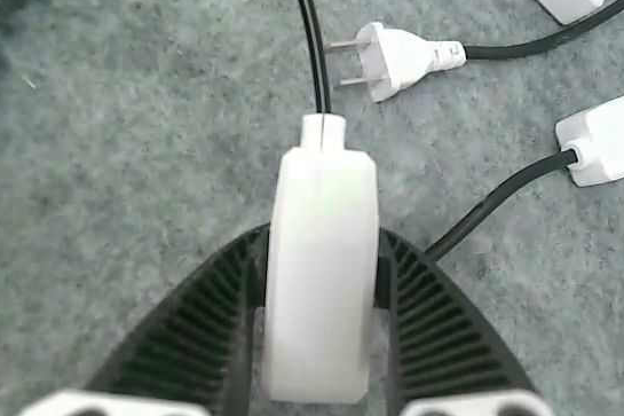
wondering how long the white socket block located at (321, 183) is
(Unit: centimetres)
6.5
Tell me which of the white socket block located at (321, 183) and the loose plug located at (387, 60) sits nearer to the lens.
white socket block
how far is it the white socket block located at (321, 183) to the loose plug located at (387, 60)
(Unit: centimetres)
6.0
